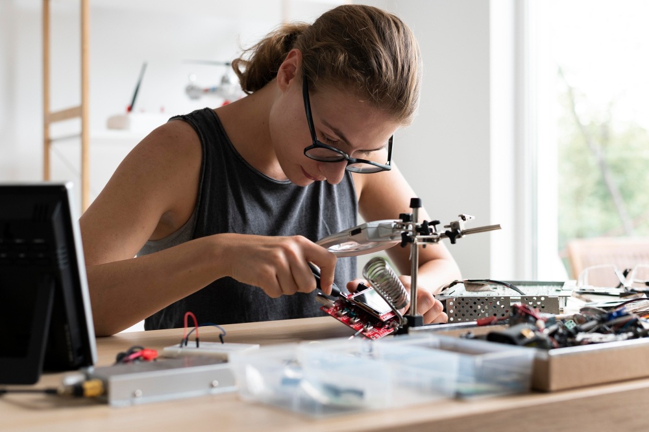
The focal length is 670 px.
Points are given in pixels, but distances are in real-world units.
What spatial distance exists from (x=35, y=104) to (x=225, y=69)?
2.69ft

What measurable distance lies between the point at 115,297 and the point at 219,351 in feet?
1.07

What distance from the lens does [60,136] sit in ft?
8.89

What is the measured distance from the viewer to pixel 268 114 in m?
1.45

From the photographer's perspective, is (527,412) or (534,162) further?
(534,162)

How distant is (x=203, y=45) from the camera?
9.93 feet

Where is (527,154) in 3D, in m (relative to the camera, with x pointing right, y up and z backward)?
(0.84, 0.25, -2.79)

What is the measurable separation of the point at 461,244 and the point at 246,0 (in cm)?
135

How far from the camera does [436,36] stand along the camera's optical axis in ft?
9.65

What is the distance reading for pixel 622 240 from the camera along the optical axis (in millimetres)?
2418

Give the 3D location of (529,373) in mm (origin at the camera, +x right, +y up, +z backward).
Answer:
(212, -163, -699)

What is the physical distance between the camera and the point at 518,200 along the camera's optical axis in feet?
9.20

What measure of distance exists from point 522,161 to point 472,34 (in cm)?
56

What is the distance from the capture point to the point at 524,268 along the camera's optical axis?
9.16 ft

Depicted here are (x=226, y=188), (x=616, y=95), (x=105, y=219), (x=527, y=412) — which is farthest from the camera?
(x=616, y=95)

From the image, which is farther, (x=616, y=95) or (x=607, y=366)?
(x=616, y=95)

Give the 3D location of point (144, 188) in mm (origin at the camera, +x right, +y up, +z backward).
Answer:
(-330, 51, -1235)

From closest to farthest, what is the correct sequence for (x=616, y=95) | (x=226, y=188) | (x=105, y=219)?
(x=105, y=219) < (x=226, y=188) < (x=616, y=95)

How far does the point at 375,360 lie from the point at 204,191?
32.6 inches

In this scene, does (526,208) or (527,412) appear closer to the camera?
(527,412)

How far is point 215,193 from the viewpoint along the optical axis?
1.43 metres

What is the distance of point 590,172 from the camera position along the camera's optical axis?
2764mm

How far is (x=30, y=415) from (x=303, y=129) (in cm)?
76
